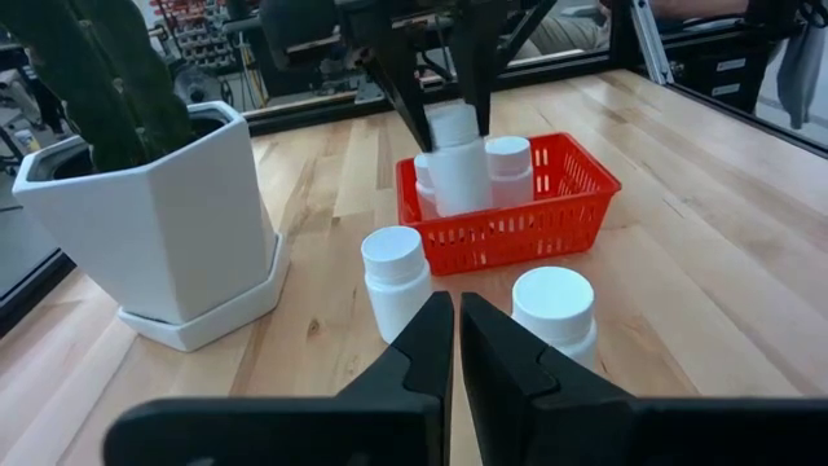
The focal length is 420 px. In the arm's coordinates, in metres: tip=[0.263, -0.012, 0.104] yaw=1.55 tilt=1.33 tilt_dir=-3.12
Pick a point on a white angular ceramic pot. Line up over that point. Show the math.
White angular ceramic pot: at (168, 221)
Spot straight below the gripper: below the image
Gap right in the image ≈ -0.176 m
Gap up in the image ≈ 0.142 m
Image right, in the arm's axes = (cos(yaw), sin(yaw)) = (cos(1.55), sin(1.55)) = (0.021, 1.000)
Image up, in the arm's axes = (-sin(yaw), cos(yaw)) = (-1.000, 0.021)
Move = gap right × image right + gap up × image up = -0.176 × (0.021, 1.000) + 0.142 × (-1.000, 0.021) = (-0.146, -0.173) m
New position = tip + move = (0.263, -0.012) + (-0.146, -0.173) = (0.117, -0.185) m
Length of the move = √((-0.146)² + (-0.173)²) = 0.226 m
Lined up before moving (within 0.02 m)? 0.226 ≥ 0.02, so no
